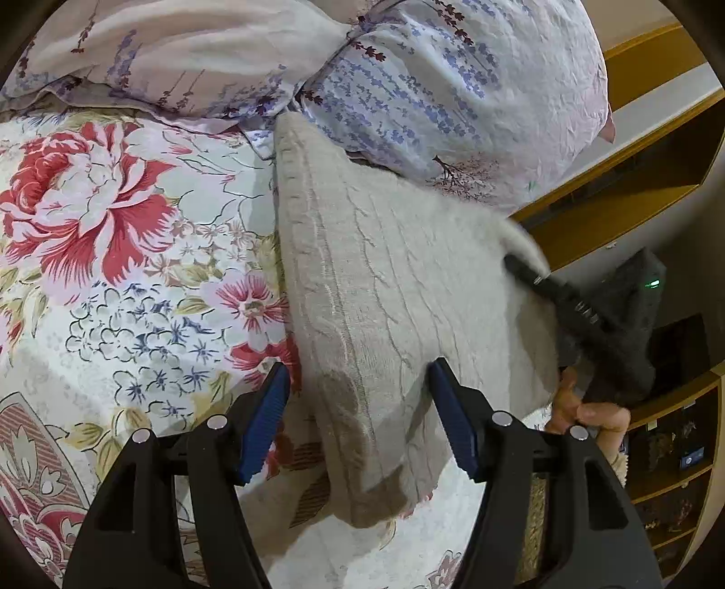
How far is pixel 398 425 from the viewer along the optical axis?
0.109 meters

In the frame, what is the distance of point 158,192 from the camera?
0.386 feet

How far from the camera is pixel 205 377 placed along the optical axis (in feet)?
0.341

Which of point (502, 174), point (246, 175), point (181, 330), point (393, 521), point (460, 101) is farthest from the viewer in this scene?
point (502, 174)

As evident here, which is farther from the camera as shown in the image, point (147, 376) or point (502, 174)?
point (502, 174)

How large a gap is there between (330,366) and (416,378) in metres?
0.039

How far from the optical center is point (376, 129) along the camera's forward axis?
0.231 meters

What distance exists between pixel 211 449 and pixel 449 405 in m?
0.080

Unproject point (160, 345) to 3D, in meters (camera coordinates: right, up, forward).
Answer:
(-0.084, -0.020, 0.094)

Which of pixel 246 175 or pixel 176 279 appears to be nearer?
pixel 176 279

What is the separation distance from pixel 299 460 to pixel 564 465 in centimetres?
11.5

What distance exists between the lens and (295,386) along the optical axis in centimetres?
13.6

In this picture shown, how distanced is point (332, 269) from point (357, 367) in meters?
0.044

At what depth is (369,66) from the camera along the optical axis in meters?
0.182

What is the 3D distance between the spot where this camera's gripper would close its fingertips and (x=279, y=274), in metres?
0.071

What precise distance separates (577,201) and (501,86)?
161.3 cm

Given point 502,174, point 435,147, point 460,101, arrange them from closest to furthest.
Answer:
point 460,101 < point 435,147 < point 502,174

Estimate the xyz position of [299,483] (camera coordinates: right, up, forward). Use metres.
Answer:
(-0.030, -0.090, 0.112)

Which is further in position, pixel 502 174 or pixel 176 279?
pixel 502 174

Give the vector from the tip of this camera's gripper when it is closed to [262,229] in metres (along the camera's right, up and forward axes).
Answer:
(-0.058, 0.075, 0.025)

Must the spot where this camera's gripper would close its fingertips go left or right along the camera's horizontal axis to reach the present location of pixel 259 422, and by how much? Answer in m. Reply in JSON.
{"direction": "left", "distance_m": 0.033}

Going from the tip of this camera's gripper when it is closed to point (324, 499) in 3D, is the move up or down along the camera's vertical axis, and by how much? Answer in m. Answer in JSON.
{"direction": "down", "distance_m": 0.069}

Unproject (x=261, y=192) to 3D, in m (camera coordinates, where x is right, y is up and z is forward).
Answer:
(-0.064, 0.067, 0.164)

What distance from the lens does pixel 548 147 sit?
0.277 m

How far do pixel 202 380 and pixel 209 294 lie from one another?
41 mm

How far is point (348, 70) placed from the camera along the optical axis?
186 mm

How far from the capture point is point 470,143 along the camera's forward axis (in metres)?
0.264
